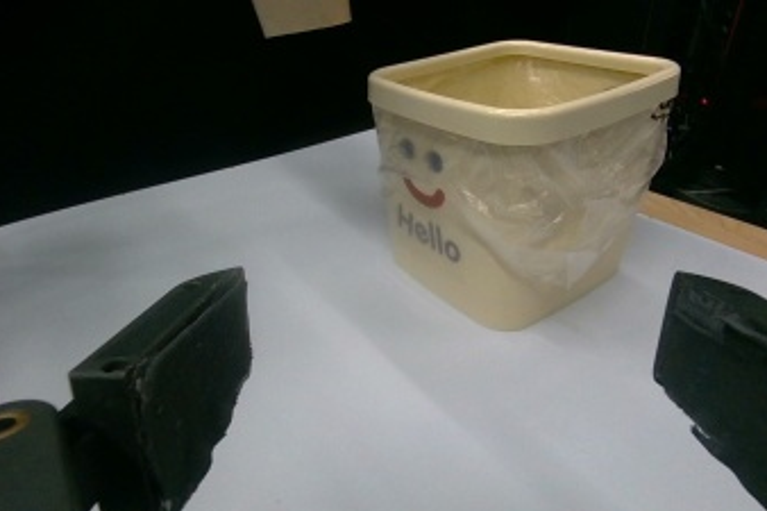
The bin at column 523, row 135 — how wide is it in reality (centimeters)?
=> roughly 17.4 cm
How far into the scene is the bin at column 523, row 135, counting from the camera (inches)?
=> 9.8 in or so.
